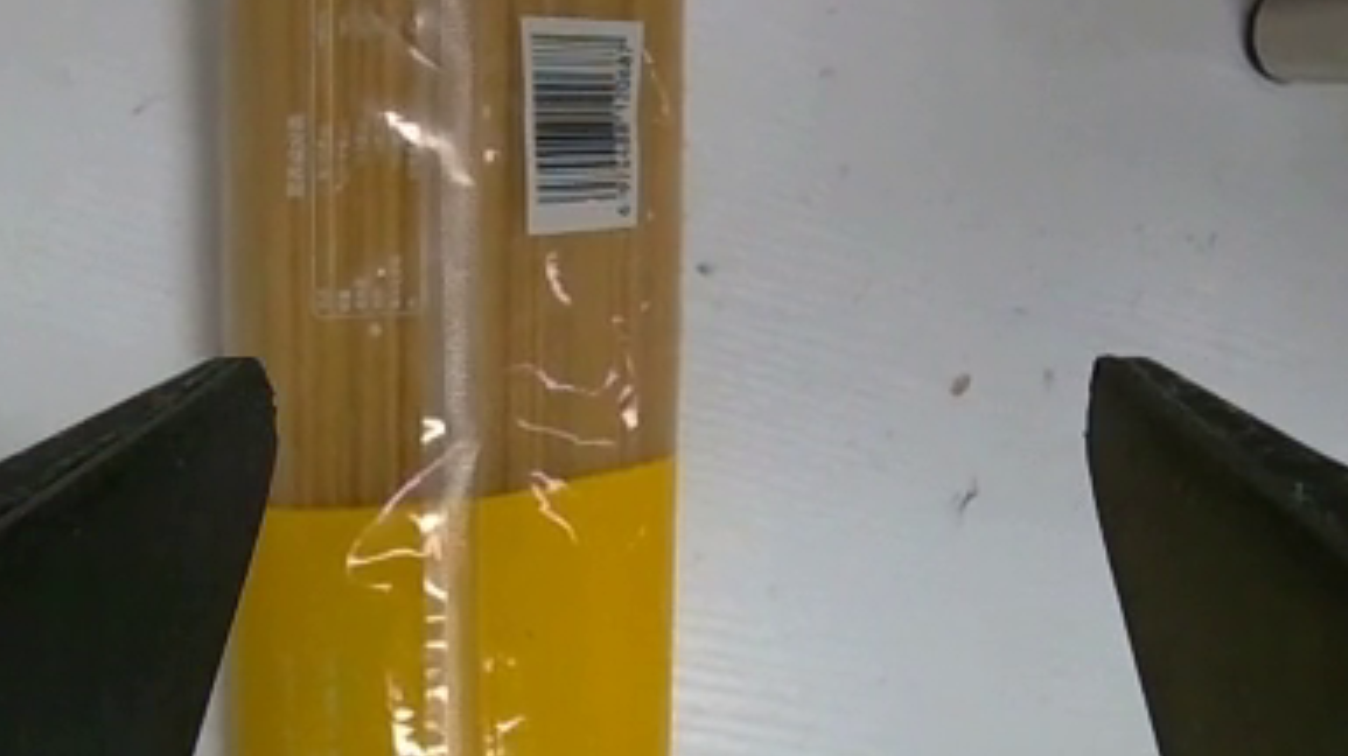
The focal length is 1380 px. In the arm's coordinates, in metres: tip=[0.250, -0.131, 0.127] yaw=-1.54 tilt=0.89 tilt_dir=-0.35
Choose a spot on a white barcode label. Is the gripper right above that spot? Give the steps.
White barcode label: pixel (586, 61)
Going straight down, the gripper lands at: (461, 291)
Gap right in the image ≈ 0.023 m
Gap up in the image ≈ 0.039 m
Image right, in the arm's axes = (cos(yaw), sin(yaw)) = (cos(-1.54), sin(-1.54)) = (0.031, -1.000)
Image up, in the arm's axes = (-sin(yaw), cos(yaw)) = (1.000, 0.031)
Move = gap right · image right + gap up · image up = 0.023 · (0.031, -1.000) + 0.039 · (1.000, 0.031) = (0.040, -0.022) m
Target = tip + move = (0.250, -0.131) + (0.040, -0.022) = (0.290, -0.153) m
Length of the move = √(0.040² + (-0.022)²) = 0.046 m
Lined up (within 0.02 m)? 0.046 ≥ 0.02, so no
